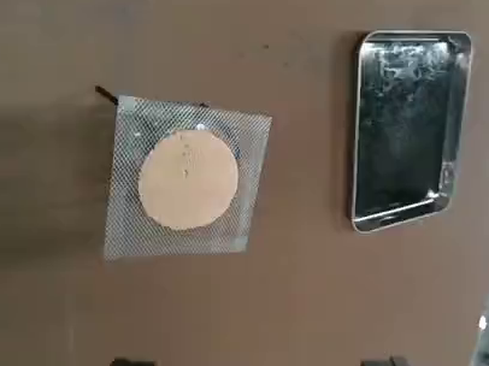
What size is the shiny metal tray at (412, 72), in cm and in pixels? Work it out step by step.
True size ≈ 26.6 cm
Edge pixels: (406, 220), (415, 32)
Size in the image = √((415 − 406)² + (220 − 32)²) = 188 px
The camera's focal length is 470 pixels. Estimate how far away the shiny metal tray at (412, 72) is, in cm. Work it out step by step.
Distance from the camera = focal length × true size / size in the image = 470 × 26.6 / 188 = 66.5 cm
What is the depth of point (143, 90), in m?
0.453
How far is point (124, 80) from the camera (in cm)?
44.0
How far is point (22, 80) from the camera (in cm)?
39.6
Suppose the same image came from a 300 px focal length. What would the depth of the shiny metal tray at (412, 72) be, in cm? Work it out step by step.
Distance from the camera = focal length × true size / size in the image = 300 × 26.6 / 188 = 42.4 cm
